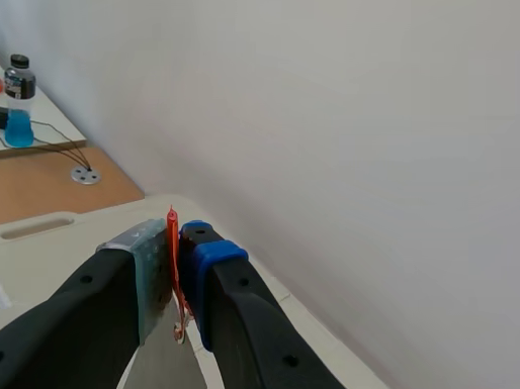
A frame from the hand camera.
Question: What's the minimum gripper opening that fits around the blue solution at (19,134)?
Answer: Around 6.0cm.

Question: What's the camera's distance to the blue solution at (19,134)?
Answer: Around 101.6cm.

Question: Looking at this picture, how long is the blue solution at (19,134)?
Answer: Around 9.2cm.

